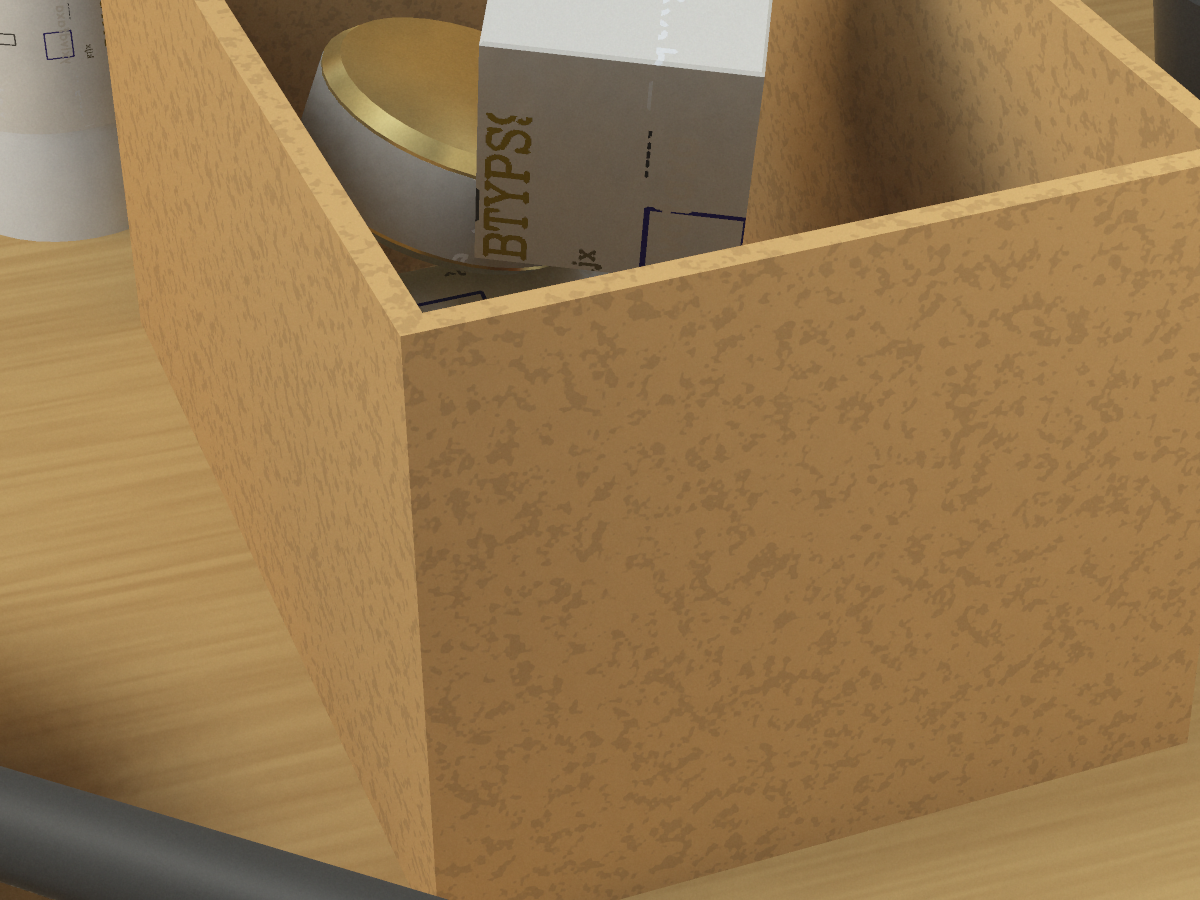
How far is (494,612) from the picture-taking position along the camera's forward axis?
63.5 centimetres

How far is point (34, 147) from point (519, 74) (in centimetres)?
29.7

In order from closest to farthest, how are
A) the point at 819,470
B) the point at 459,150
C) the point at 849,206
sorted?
the point at 819,470 → the point at 459,150 → the point at 849,206

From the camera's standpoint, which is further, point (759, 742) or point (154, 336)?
point (154, 336)

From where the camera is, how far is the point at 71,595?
2.623 feet

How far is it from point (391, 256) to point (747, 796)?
11.55 inches

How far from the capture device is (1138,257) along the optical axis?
64.8 centimetres

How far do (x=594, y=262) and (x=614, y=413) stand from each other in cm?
13.0

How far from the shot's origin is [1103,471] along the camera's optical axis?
2.228 feet

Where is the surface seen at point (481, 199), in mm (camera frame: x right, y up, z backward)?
(-30, 62, -727)

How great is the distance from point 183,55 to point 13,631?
16.4 centimetres

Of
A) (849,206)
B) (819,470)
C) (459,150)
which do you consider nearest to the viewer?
(819,470)

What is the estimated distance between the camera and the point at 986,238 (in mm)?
629

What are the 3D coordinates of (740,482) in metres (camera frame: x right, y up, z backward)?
(0.031, -0.007, -0.641)

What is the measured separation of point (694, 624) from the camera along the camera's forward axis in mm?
658

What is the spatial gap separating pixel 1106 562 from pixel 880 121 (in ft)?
0.59

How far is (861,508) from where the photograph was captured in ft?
2.16

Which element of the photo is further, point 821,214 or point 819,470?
point 821,214

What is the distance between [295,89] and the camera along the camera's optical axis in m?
0.88

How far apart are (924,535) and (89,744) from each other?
0.23 meters

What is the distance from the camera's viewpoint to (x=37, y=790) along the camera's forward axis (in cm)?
57.0

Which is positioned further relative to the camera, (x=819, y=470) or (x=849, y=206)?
(x=849, y=206)

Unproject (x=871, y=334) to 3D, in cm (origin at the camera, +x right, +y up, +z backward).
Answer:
(5.9, 2.5, -63.2)
